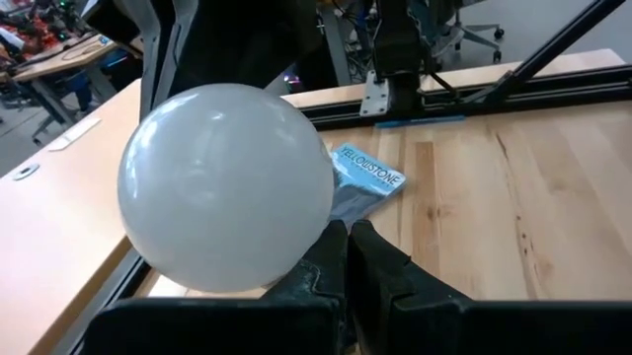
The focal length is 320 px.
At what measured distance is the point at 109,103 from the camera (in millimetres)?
1310

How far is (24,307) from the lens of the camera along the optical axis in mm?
500

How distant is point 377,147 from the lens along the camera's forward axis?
0.545 m

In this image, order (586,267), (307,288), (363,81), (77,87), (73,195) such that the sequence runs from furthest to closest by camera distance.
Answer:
(77,87) > (363,81) > (73,195) > (586,267) > (307,288)

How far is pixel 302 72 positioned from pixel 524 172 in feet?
7.244

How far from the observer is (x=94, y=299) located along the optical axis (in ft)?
1.630

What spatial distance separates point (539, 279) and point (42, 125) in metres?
4.478

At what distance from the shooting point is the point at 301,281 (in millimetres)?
64

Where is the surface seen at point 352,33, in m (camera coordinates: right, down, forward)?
(0.232, -1.006, 2.179)

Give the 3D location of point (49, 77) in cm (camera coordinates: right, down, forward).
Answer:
(-216.1, -82.7, 254.7)

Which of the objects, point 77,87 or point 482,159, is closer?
point 482,159

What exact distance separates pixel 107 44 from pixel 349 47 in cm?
166.3

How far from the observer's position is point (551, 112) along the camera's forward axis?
1.614ft

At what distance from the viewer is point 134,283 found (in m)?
0.446

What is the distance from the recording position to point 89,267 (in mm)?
535

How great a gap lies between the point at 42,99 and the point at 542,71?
3.488 metres

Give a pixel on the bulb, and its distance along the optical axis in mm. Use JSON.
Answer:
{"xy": [226, 187], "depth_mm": 78}

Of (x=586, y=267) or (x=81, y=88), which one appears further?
(x=81, y=88)
